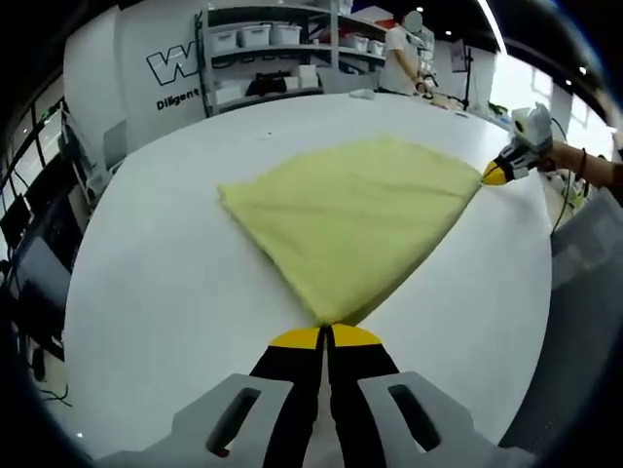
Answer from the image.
Input: Camera-to-pale yellow garment seen at (350, 209) range? Report lengths in cm. Answer in JSON.
Output: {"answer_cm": 20.7}
Input: The white table seen at (156, 292) from the pale yellow garment seen at (350, 209), distance? Report lengths in cm. Answer in JSON.
Output: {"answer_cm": 21.0}
Input: Tell me if the spot at (410, 90) is beyond 60 cm from the camera. Answer in JSON.
Output: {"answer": true}
Input: Is it more than 28 cm from the camera to the white table seen at (156, 292)? Answer in JSON.
Output: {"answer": false}
Input: How far back from the lens is the spot at (473, 127)? Report lengths in cm. Answer in JSON.
Output: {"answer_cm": 68.7}
Input: I need the actual distance from the spot at (410, 90) to the spot at (473, 127), not the on-screen one. Report lengths in cm. Answer in JSON.
Output: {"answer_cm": 92.4}
Input: camera distance: the spot at (457, 366) less than the spot at (406, 210)? Answer in JSON.
Output: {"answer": true}
Input: Find the real distance, not the image one, between the spot at (252, 309) and the spot at (457, 366). Report lengths in cm. Answer in JSON.
Output: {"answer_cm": 15.5}
